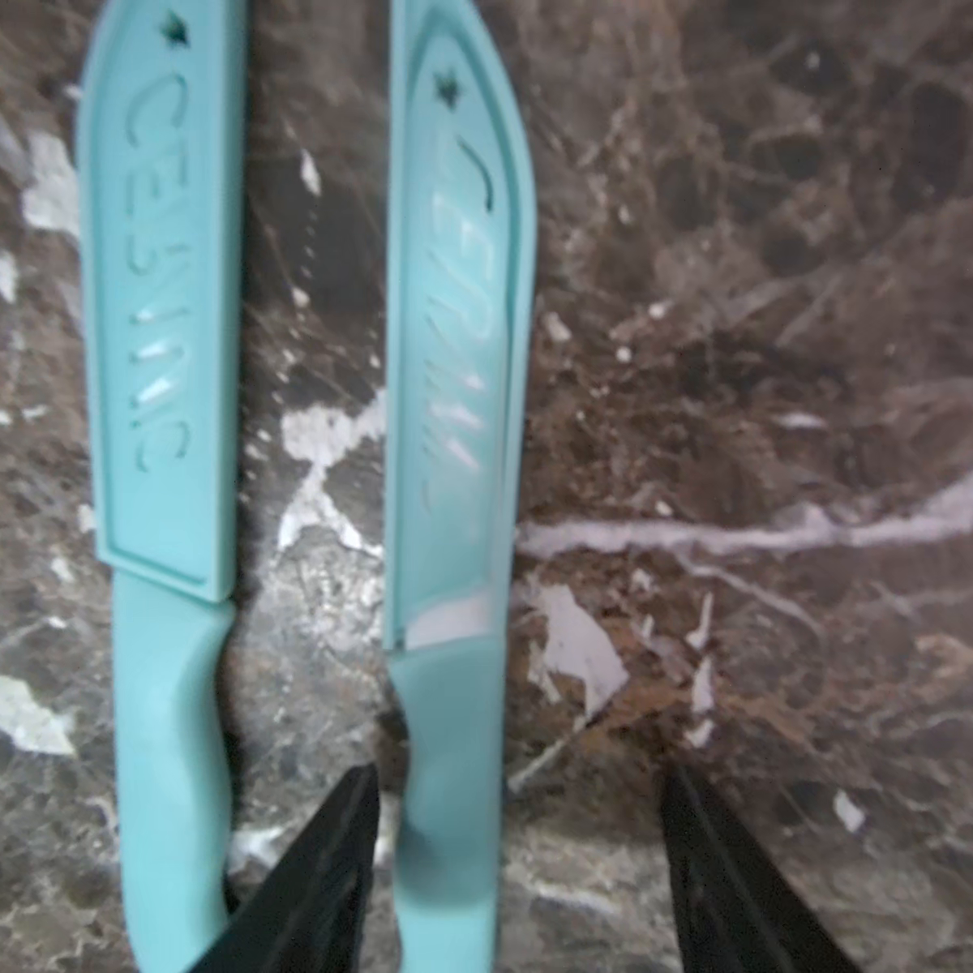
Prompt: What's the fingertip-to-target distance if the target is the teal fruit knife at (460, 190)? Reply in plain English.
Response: Straight-line range from the fingertips to the teal fruit knife at (460, 190): 9.1 cm.

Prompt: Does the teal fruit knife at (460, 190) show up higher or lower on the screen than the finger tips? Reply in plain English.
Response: The teal fruit knife at (460, 190) is higher in the picture.

